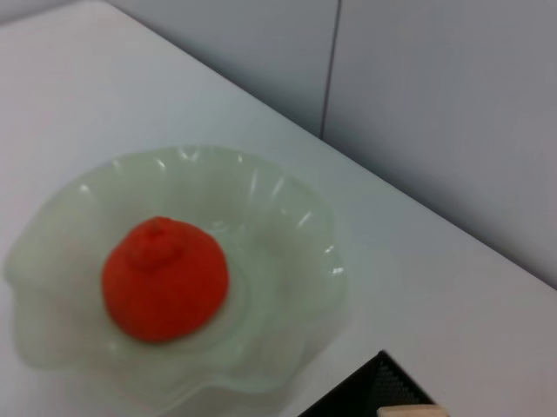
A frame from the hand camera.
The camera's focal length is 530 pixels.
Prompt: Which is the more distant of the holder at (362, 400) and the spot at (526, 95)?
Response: the spot at (526, 95)

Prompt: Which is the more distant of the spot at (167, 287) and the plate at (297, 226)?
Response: the plate at (297, 226)

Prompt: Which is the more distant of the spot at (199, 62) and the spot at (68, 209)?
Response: the spot at (199, 62)

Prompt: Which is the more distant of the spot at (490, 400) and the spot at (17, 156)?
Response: the spot at (17, 156)

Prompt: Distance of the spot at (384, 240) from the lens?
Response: about 44.2 centimeters

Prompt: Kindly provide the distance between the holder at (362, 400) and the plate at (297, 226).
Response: about 19.2 centimeters

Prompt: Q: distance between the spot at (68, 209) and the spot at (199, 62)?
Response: about 30.2 centimeters

